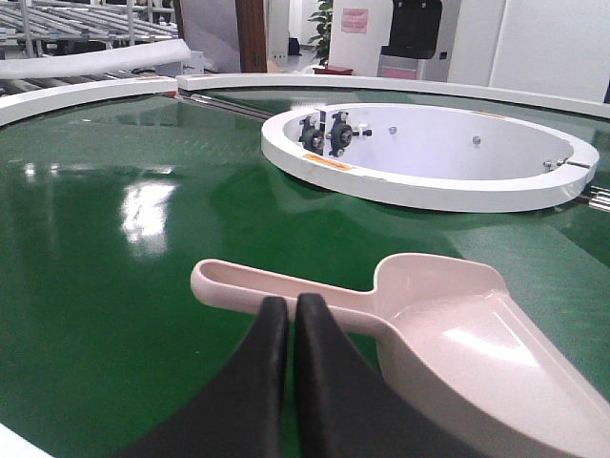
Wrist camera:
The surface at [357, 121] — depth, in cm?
112.6 centimetres.

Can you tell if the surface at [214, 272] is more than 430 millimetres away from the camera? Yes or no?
No.

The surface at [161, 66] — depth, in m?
1.785 metres.

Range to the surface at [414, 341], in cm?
37.4 centimetres.

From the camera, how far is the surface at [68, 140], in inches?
33.4 inches.

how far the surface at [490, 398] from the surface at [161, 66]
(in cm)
172.1 centimetres.

